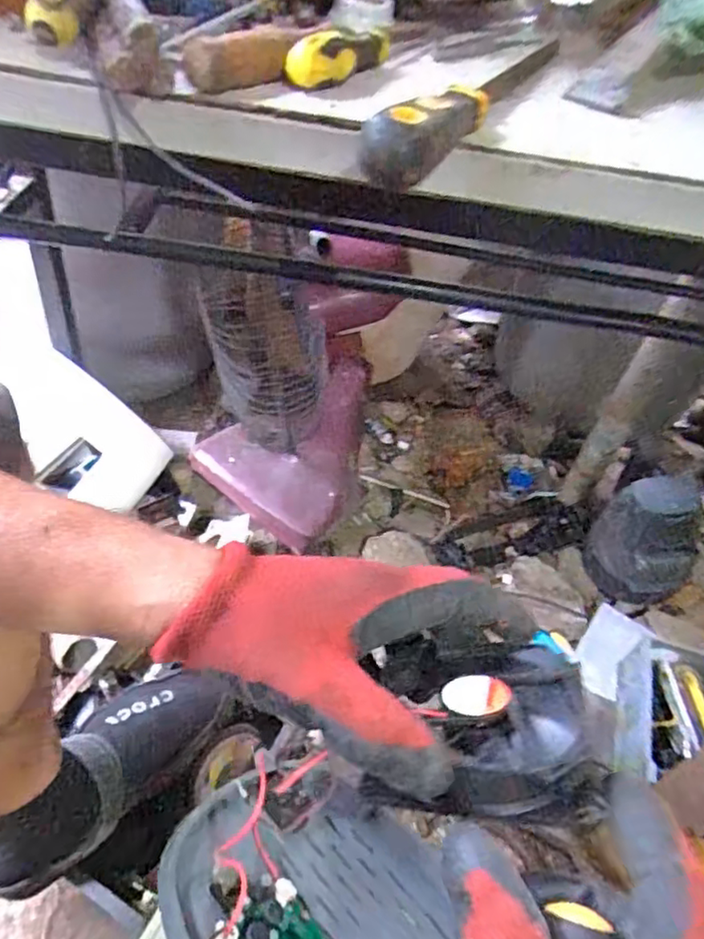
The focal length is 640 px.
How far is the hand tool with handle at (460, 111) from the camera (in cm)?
31.8
